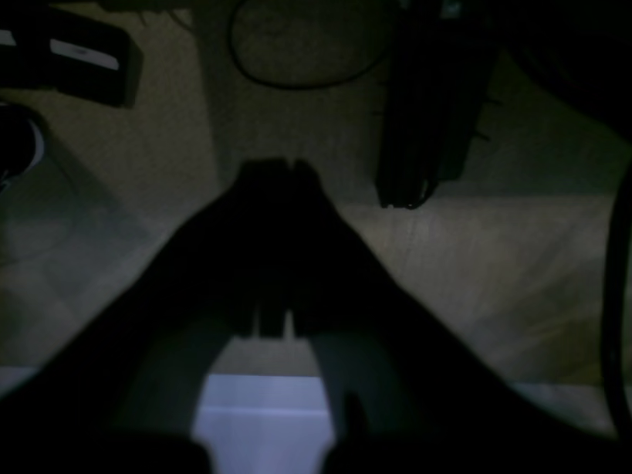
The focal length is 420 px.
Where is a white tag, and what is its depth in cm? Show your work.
Position in the image: (61, 48)
Opposite edges: (50, 44), (119, 64)
Size in pixels = √((119 - 50)² + (64 - 44)²) = 72 px
Actual size ≈ 10.4 cm
Distance = focal length · actual size / size in pixels = 420 · 10.4 / 72 = 60.7 cm
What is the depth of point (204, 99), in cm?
67.9
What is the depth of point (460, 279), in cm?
87.9
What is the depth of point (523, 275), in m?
0.859
